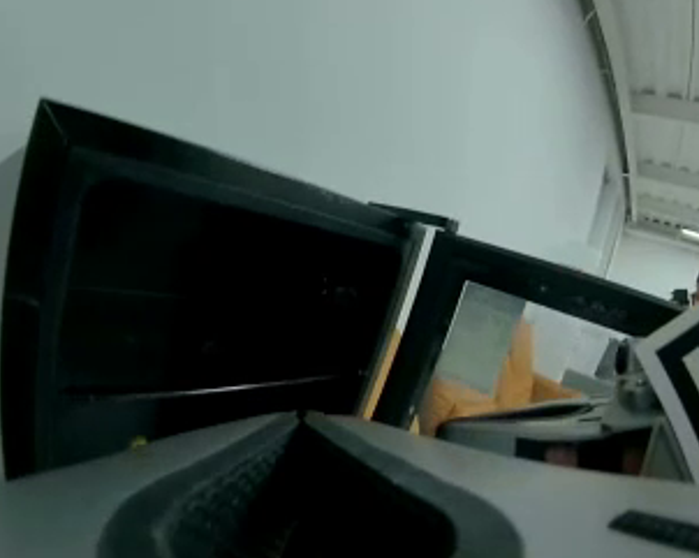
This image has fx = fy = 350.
Q: Quick one: the point at (514, 380) or the point at (396, 397), which is farther out from the camera?
A: the point at (514, 380)
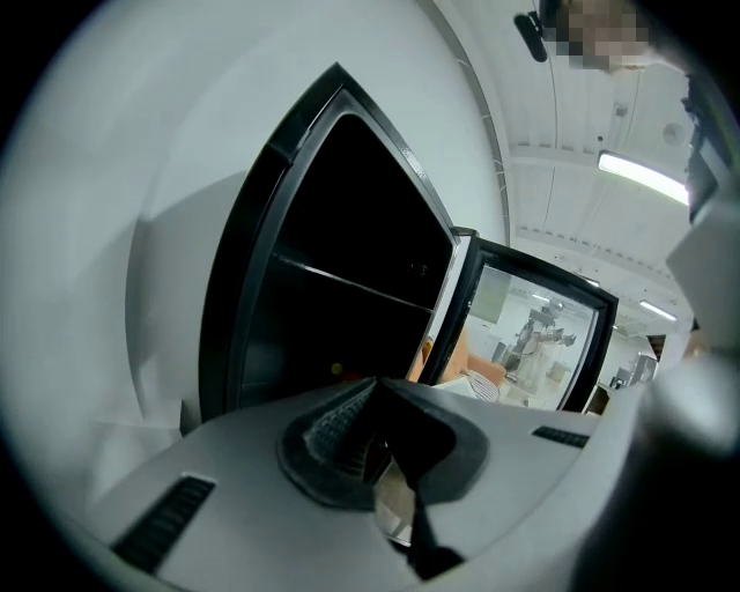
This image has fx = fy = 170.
Q: Quick one: the point at (448, 316) or the point at (526, 207), which is farther out from the camera?
A: the point at (526, 207)
